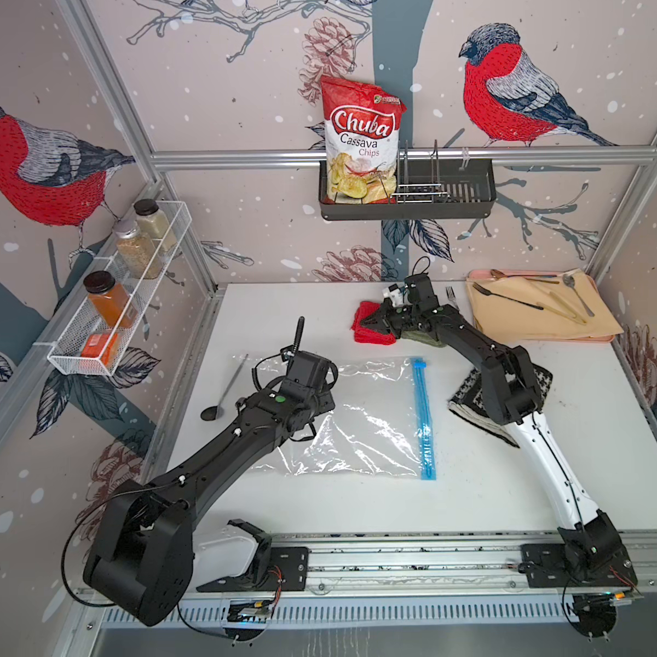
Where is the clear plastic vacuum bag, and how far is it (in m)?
(378, 425), 0.877 m
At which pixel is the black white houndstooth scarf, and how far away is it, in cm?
(468, 400), 92.9 cm
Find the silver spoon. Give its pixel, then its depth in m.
(568, 280), 1.228 m
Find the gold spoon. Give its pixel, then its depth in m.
(496, 274), 1.247 m
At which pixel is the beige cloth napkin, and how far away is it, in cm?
(565, 304), 117.0 cm
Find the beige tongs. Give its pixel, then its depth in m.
(576, 315), 1.145 m
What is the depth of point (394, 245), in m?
1.201
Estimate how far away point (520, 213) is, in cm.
113.4
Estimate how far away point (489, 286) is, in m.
1.228
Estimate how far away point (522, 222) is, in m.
1.156
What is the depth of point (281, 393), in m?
0.667
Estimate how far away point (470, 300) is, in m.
1.176
